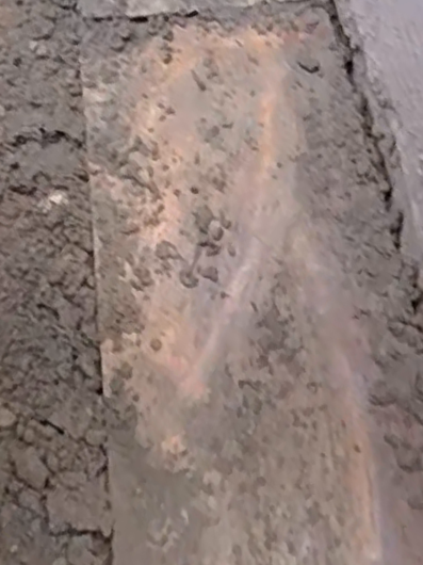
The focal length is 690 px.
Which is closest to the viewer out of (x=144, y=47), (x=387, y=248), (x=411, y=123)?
(x=411, y=123)

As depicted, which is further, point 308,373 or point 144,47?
point 144,47

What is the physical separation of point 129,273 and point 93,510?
0.176 m

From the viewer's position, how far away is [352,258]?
560 millimetres

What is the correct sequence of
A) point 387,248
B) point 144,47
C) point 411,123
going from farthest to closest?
point 144,47 → point 387,248 → point 411,123

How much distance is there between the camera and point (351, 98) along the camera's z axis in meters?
0.616

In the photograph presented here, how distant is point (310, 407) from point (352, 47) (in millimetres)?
332

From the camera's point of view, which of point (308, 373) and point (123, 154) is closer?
point (308, 373)

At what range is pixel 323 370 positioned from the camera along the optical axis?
53.2 centimetres

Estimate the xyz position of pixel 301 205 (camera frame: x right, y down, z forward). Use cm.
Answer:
(7.6, -6.7, 57.9)

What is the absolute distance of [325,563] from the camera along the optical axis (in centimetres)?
49.2

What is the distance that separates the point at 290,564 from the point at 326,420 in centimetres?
9.9

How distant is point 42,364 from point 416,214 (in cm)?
31.1

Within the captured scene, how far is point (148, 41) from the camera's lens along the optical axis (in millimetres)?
642

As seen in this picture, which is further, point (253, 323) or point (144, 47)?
point (144, 47)

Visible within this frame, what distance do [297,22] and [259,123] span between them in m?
0.122

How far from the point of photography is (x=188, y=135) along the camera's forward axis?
0.606 m

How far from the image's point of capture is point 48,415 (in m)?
0.532

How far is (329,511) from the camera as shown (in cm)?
50.2

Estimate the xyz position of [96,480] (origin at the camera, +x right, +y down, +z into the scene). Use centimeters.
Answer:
(-8.2, 13.9, 51.3)

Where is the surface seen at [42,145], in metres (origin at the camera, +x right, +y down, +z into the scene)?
(-0.153, -0.124, 0.612)

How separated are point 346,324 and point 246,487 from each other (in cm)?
14.2

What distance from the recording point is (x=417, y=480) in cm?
50.8
